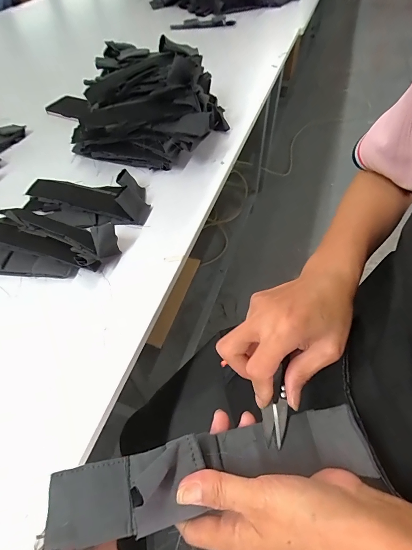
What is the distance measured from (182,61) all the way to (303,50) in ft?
7.432

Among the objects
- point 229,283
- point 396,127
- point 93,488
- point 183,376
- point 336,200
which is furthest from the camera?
point 336,200

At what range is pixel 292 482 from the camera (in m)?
0.187

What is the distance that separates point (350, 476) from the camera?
0.203 metres

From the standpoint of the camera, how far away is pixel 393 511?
17.9cm

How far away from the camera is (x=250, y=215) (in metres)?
1.545

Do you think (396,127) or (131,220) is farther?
(131,220)

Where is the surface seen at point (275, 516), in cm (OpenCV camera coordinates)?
(3.9, 13.6, 17.6)

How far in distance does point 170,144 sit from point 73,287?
0.296 metres

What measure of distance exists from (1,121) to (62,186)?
1.572 feet

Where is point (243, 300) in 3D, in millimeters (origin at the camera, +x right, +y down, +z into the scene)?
(174, 118, 1464)

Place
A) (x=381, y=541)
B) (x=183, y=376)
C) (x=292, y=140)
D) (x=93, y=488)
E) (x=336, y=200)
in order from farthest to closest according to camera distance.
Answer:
(x=292, y=140), (x=336, y=200), (x=183, y=376), (x=93, y=488), (x=381, y=541)

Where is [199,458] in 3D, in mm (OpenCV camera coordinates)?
(-4, 126, 215)

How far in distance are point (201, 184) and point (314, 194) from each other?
4.187 ft

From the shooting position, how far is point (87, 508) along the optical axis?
20.8 centimetres

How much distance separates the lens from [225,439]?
23.5 cm

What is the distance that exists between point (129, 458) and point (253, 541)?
9.8 cm

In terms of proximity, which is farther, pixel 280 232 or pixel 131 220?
pixel 280 232

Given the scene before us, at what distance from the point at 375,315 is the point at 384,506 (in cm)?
17.5

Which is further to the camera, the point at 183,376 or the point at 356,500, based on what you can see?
the point at 183,376

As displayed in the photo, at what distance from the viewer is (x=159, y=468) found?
0.204 m

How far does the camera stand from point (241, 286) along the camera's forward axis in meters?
1.507

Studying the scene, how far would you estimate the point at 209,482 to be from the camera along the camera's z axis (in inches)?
7.88
